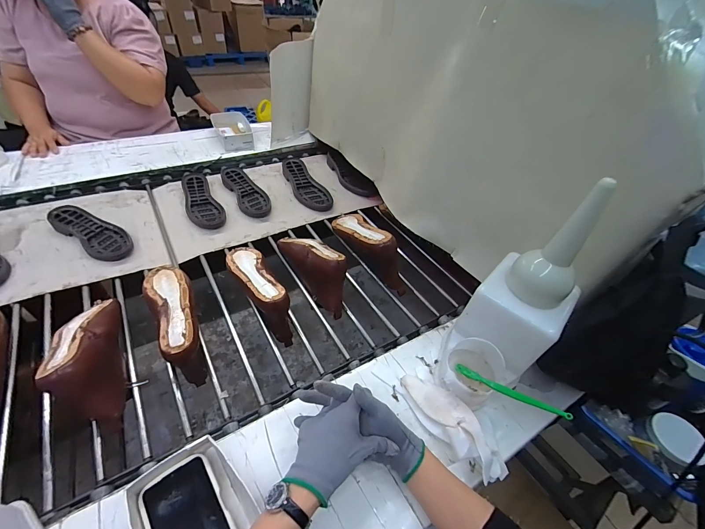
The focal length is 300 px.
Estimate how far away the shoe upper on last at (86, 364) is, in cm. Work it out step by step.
Edge pixels: (114, 298), (114, 429)
Real size across the view ≈ 21.7 cm
Size in pixels = 429 − 298 = 131 px
Depth = focal length × real size ÷ size in pixels = 300 × 21.7 ÷ 131 = 49.7 cm
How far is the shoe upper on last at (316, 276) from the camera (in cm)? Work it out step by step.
Edge pixels: (283, 238), (340, 318)
Real size across the view ≈ 22.6 cm
Size in pixels = √((340 − 283)² + (318 − 238)²) = 98 px
Depth = focal length × real size ÷ size in pixels = 300 × 22.6 ÷ 98 = 69.2 cm
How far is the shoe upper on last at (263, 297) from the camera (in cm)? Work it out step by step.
Edge pixels: (231, 250), (292, 343)
Real size across the view ≈ 24.3 cm
Size in pixels = √((292 − 231)² + (343 − 250)²) = 111 px
Depth = focal length × real size ÷ size in pixels = 300 × 24.3 ÷ 111 = 65.7 cm
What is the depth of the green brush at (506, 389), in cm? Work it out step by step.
Edge pixels: (455, 367), (572, 420)
Real size across the view ≈ 19.4 cm
Size in pixels = √((572 − 455)² + (420 − 367)²) = 128 px
Depth = focal length × real size ÷ size in pixels = 300 × 19.4 ÷ 128 = 45.5 cm
